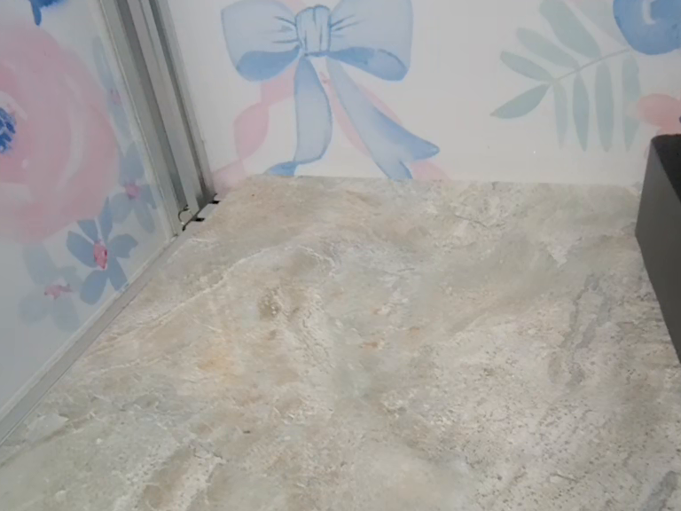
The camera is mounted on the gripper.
Let me check the distance from the spot at (50, 477) to the spot at (512, 361). Report lengths in inches. No need to be exact.
I'd say 8 inches.

Determine whether the spot at (290, 433) is located at a distance greater than 4.6 inches from the camera.
yes

distance camera the spot at (585, 145)
Report lengths in inches. No need to be exact.
Roughly 17 inches from the viewpoint.

distance from camera to the spot at (628, 337) in inches? No need to be exact.
Approximately 11 inches.

What distance is there between the spot at (374, 184) and the spot at (332, 323) in inches? No need to be exact.
~7 inches

Tell me: the spot at (332, 323) or the spot at (374, 184), which is nearer the camera?
The spot at (332, 323), I think.

Judge whether the spot at (50, 477) lies more than 5 inches away from the camera.
yes

